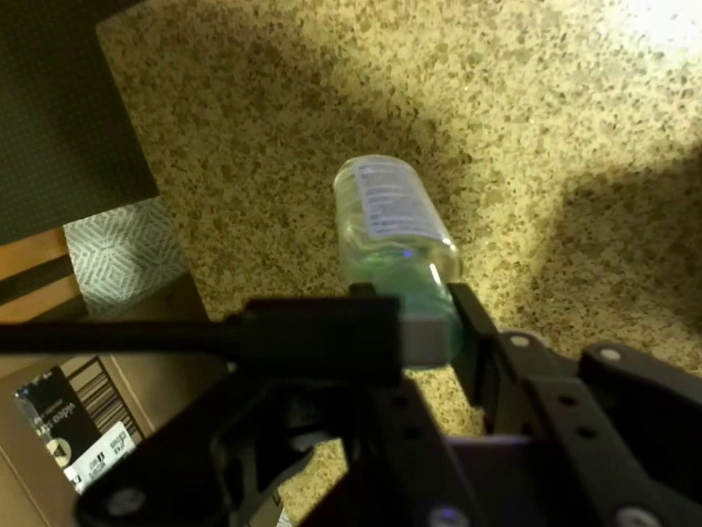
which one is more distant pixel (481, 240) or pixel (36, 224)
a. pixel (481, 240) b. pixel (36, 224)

b

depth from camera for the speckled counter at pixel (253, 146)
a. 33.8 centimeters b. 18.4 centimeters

a

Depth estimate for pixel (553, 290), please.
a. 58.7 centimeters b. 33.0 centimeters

b

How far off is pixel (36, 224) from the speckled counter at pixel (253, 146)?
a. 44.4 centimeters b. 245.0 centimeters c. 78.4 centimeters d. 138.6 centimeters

d

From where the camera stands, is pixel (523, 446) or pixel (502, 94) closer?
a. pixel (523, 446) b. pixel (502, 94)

a

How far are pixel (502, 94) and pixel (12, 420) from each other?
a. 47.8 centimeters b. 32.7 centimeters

a

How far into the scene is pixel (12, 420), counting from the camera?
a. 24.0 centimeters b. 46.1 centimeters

b

